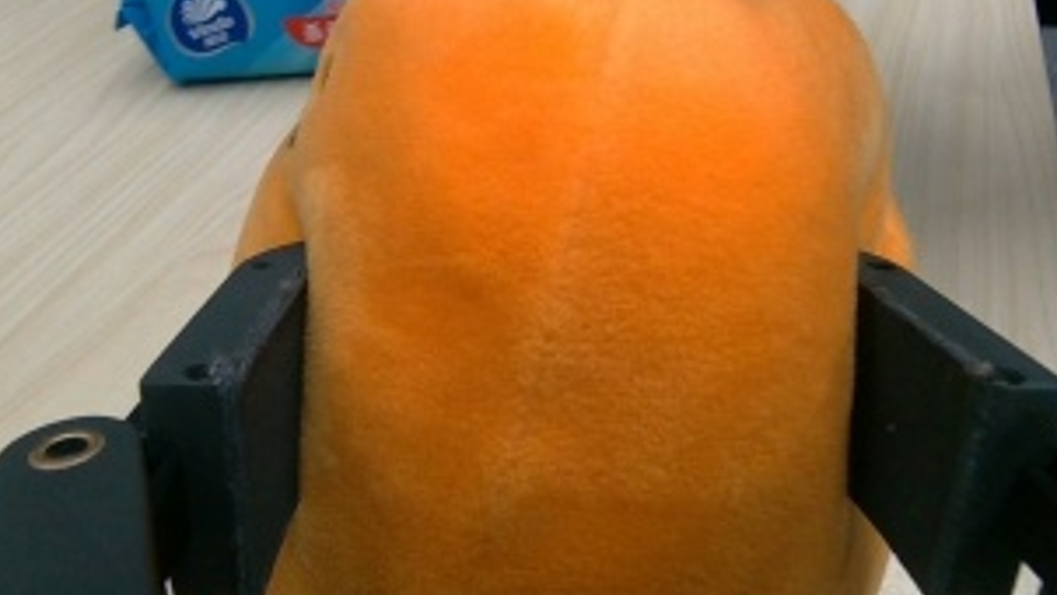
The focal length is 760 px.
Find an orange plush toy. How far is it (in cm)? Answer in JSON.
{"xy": [579, 180], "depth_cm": 6.9}
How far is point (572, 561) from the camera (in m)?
0.066
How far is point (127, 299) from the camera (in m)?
0.237
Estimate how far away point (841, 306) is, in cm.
7.6
